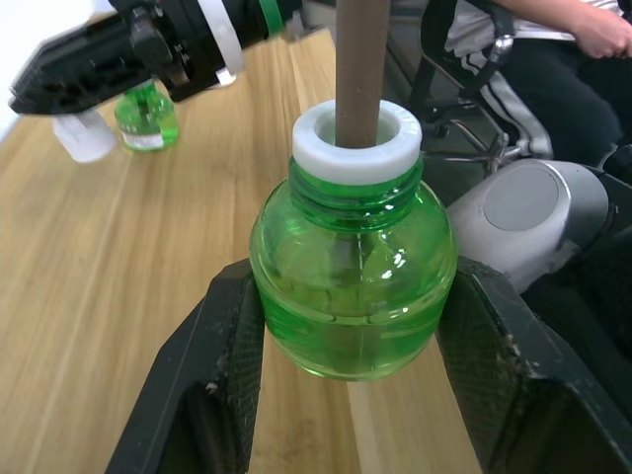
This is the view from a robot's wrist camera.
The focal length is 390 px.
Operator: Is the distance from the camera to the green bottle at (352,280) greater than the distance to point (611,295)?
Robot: No
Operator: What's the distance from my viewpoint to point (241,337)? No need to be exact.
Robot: About 7cm
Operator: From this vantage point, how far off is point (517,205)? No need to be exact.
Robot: About 30cm
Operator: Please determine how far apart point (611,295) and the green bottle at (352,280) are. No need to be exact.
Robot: About 28cm
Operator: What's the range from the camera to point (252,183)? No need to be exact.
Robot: About 29cm
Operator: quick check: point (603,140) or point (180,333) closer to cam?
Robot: Point (180,333)
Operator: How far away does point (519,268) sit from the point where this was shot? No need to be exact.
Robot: About 29cm
